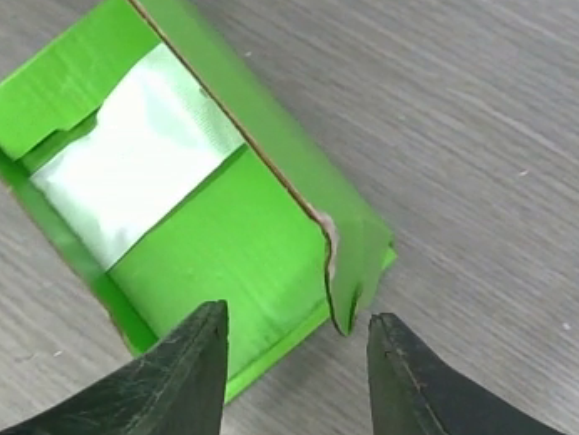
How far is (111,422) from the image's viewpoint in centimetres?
8.2

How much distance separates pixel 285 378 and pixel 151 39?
0.409ft

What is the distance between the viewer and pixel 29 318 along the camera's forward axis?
0.758 ft

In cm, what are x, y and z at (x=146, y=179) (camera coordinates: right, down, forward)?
(-5.0, -1.3, 23.4)

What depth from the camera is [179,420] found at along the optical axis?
94 mm

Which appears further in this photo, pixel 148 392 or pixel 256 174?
pixel 256 174

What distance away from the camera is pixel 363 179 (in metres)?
0.228

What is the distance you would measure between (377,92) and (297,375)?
102 mm

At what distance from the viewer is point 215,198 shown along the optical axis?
0.230 m

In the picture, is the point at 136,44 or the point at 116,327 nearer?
the point at 116,327

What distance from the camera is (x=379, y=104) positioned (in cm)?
23.3

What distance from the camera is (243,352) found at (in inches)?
8.58

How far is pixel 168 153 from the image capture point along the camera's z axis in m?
0.234

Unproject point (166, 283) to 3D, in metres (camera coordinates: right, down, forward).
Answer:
(-0.042, 0.023, 0.227)

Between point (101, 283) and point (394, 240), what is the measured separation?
9.9 centimetres

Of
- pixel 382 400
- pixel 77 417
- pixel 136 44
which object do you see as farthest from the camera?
pixel 136 44

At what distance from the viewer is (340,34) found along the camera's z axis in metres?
0.240

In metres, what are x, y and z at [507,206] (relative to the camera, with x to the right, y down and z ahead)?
(0.074, -0.004, 0.221)

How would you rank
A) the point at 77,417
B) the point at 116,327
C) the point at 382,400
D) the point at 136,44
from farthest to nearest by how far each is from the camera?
the point at 136,44
the point at 116,327
the point at 382,400
the point at 77,417

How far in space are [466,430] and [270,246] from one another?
150 mm

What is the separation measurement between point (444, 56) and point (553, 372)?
0.377ft

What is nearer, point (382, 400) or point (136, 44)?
point (382, 400)

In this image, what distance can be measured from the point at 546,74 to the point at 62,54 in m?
0.167
